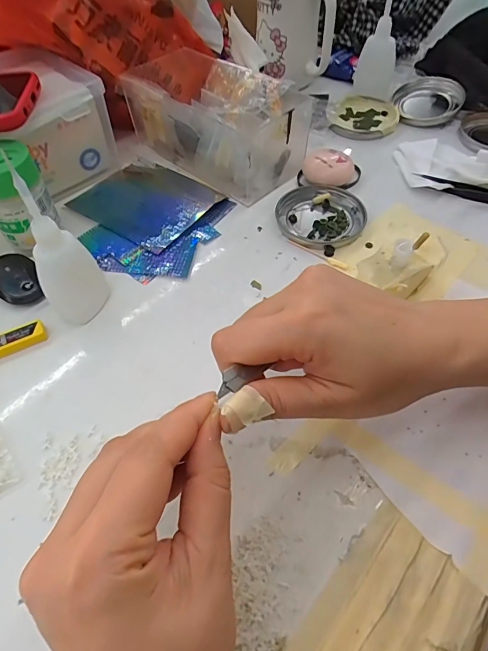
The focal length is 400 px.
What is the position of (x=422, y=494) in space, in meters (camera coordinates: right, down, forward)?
(0.100, 0.094, 0.224)

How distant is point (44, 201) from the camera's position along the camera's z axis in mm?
327

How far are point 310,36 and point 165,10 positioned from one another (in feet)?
0.594

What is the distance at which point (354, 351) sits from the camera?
0.177m

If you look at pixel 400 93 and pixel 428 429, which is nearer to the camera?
pixel 428 429

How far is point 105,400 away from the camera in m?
0.268

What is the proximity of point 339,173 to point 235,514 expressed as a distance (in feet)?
1.025

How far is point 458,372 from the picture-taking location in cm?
19.9

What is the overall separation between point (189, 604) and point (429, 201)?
378 mm

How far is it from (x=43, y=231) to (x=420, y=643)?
0.301m

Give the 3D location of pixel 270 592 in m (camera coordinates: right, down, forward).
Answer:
(0.013, 0.133, 0.201)

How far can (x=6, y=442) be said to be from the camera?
0.813ft

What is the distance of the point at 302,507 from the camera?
0.225 m

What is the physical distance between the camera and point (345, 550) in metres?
0.212

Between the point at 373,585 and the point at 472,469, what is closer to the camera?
the point at 373,585

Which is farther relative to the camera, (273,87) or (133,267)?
(273,87)

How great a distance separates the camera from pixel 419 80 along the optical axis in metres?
0.482

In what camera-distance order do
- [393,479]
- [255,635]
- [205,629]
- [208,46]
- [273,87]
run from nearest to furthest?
[205,629] < [255,635] < [393,479] < [273,87] < [208,46]

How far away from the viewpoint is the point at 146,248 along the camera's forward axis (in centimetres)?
34.6

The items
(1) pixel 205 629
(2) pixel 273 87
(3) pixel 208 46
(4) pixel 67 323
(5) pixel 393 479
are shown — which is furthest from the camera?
(3) pixel 208 46

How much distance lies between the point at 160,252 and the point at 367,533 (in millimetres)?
257

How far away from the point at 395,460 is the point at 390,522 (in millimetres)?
34

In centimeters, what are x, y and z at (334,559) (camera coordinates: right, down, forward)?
(4.7, 12.2, 21.0)
